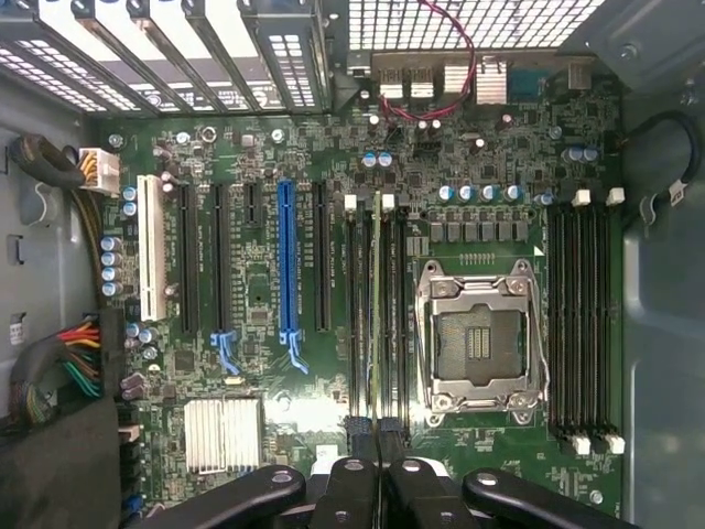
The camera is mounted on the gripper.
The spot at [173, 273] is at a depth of 268 millimeters.
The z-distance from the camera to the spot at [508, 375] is 267 millimeters.
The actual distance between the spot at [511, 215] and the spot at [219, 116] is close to 190 millimeters.
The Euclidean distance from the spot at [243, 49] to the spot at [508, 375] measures 230 millimeters.
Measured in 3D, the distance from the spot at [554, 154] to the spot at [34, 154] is 285 millimeters.
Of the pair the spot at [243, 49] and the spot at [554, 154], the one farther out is the spot at [554, 154].
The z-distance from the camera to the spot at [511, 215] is 268 millimeters.
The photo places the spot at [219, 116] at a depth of 267 millimeters.
